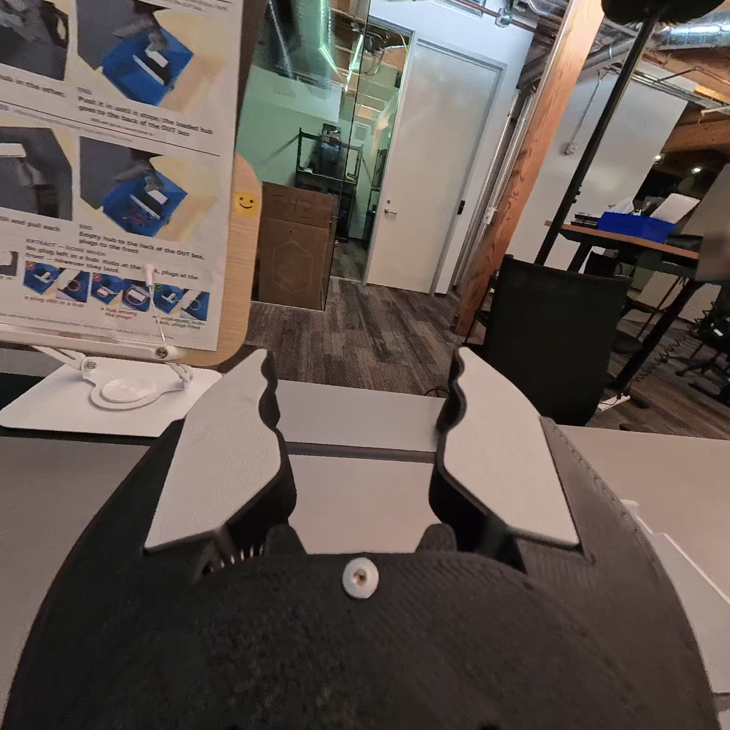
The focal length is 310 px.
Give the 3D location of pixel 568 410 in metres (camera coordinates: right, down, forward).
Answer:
(0.587, 0.130, 0.882)

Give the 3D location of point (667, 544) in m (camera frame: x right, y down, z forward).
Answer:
(0.298, 0.177, 0.303)

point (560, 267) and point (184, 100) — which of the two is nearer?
point (184, 100)

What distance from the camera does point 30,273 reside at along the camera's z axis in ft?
0.993

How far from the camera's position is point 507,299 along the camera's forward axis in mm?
738

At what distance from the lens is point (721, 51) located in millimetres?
3011

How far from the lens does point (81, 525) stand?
0.968 feet

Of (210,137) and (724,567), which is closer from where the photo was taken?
(210,137)

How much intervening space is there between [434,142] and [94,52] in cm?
392.3

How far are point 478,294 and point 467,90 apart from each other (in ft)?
7.319

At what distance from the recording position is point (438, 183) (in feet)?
11.777

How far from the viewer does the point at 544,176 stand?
13.619 ft

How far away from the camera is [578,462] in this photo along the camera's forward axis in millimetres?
74

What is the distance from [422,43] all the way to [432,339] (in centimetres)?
287.8

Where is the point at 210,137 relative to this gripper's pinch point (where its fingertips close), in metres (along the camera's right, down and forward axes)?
(-0.152, -0.218, 0.158)

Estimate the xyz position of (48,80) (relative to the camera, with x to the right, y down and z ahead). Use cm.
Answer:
(-28.4, -25.6, 27.5)

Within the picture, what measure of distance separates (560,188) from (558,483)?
5.545 m

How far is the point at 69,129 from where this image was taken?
286mm

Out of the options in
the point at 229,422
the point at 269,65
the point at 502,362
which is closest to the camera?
the point at 229,422

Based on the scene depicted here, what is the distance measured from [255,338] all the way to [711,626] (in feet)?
7.308

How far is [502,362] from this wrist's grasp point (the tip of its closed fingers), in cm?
72.2

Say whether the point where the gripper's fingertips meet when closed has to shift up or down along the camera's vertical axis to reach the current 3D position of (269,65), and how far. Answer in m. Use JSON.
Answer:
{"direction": "up", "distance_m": 4.864}

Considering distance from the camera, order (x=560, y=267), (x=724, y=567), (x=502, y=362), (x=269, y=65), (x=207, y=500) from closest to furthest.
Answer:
1. (x=207, y=500)
2. (x=724, y=567)
3. (x=502, y=362)
4. (x=560, y=267)
5. (x=269, y=65)

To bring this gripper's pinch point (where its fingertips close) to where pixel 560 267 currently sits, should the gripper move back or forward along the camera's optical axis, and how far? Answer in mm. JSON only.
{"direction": "forward", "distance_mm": 4459}

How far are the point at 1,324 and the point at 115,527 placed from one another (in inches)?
15.46

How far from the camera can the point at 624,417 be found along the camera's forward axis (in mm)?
2277

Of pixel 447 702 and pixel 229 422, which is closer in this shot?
pixel 447 702
